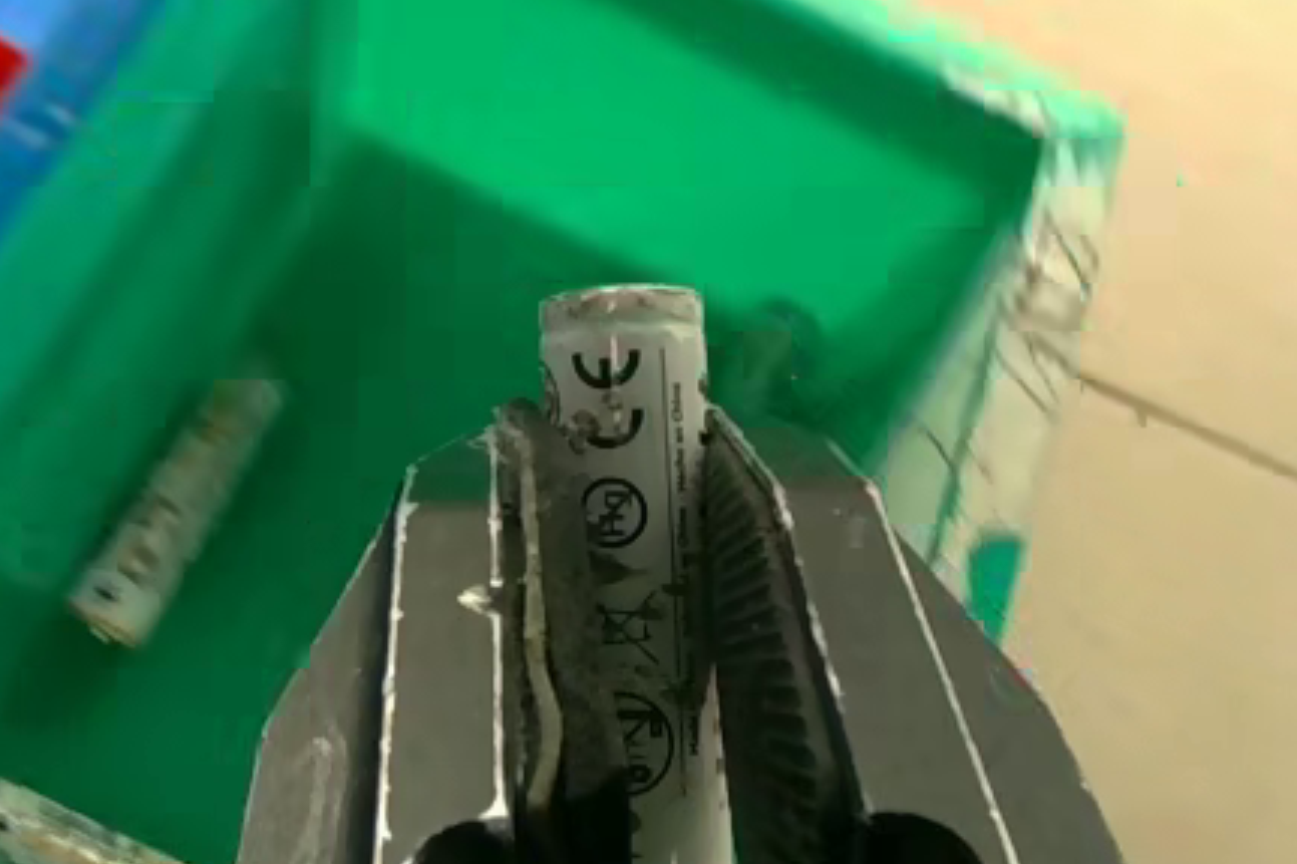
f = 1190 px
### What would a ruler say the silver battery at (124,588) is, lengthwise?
47 millimeters

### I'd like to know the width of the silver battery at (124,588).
12 millimeters

